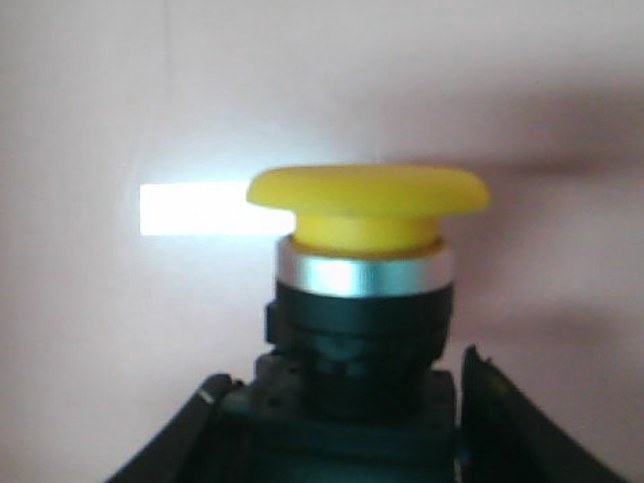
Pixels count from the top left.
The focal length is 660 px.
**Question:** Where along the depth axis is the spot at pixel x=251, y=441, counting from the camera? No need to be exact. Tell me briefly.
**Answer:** Somewhere near 9 centimetres.

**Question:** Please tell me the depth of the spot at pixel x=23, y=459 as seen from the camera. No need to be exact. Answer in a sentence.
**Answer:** Its depth is about 18 centimetres.

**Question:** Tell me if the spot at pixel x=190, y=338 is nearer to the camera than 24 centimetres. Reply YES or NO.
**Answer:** YES.

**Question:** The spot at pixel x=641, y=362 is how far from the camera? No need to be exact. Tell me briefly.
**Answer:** Approximately 16 centimetres.

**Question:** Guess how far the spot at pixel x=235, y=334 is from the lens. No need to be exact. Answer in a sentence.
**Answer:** Its depth is about 17 centimetres.

